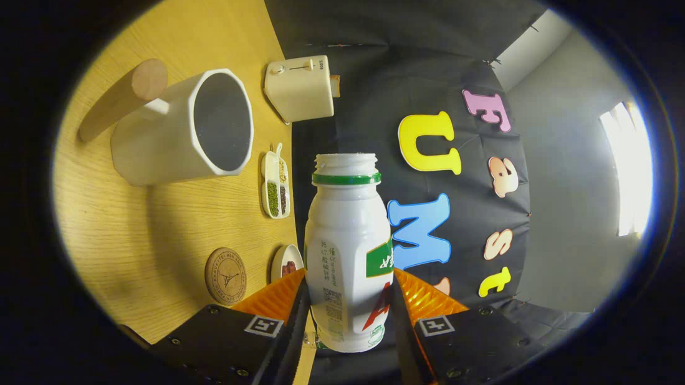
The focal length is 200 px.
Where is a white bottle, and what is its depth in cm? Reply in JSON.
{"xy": [348, 250], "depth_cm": 9.4}
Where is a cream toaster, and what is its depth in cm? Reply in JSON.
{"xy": [299, 88], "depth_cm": 43.1}
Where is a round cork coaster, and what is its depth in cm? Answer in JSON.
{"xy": [225, 276], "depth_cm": 22.5}
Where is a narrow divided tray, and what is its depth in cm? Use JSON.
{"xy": [275, 185], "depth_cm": 47.2}
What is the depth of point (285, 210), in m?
0.499
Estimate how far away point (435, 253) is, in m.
0.823
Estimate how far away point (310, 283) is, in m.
0.109
